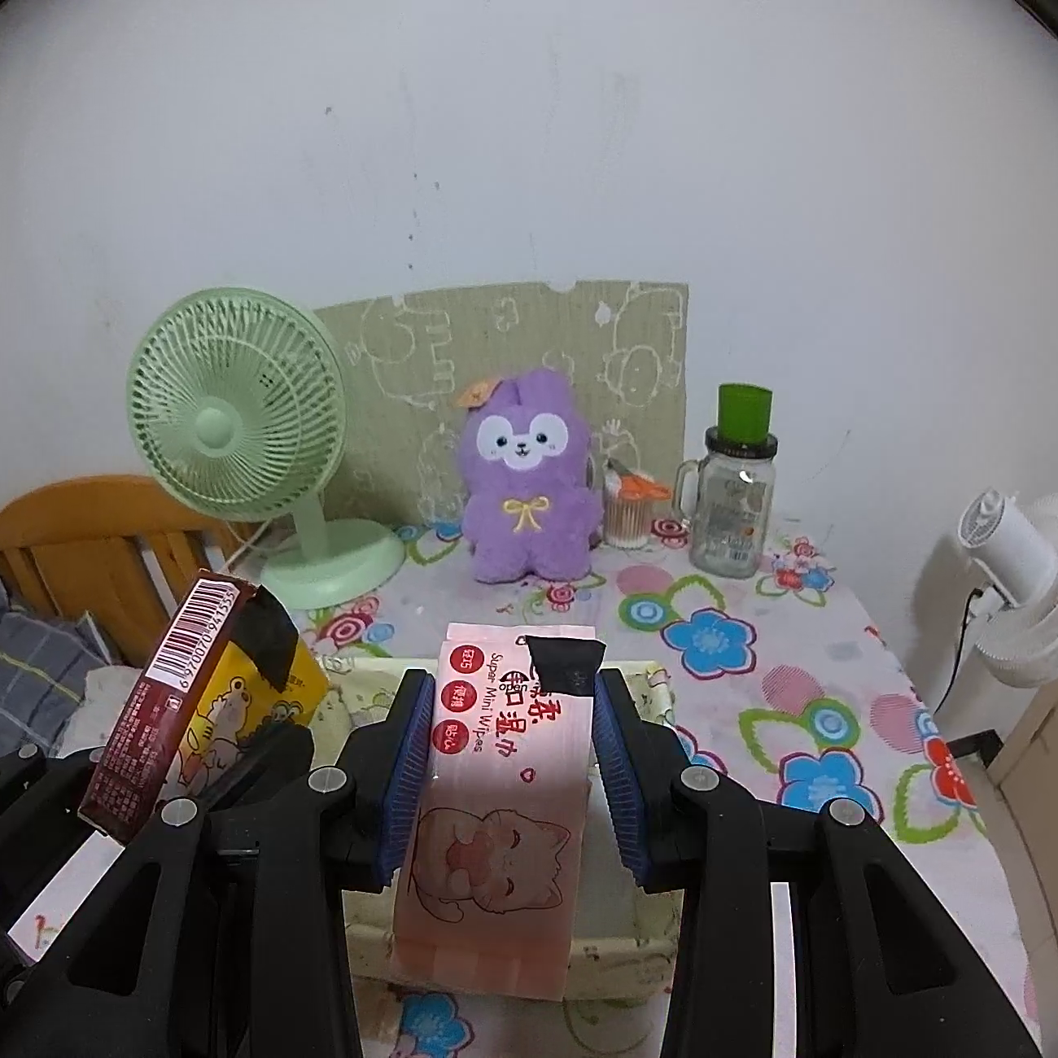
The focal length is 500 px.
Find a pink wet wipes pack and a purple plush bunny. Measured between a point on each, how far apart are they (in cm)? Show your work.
Pink wet wipes pack: at (500, 815), depth: about 10.0 cm
Purple plush bunny: at (529, 489), depth: about 47.0 cm
Gap across the image: about 12.2 cm
Depth gap = 47.0 - 10.0 = 37.0 cm
Total distance = sqrt(gap across the image^2 + depth gap^2) = sqrt(12.2^2 + 37.0^2) = 39.0 cm
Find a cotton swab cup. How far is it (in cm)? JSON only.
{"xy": [629, 508], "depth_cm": 51.4}
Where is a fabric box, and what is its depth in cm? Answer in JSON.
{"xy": [621, 944], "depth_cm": 12.7}
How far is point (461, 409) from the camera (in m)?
0.561
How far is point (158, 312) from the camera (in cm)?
49.6
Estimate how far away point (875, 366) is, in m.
0.471
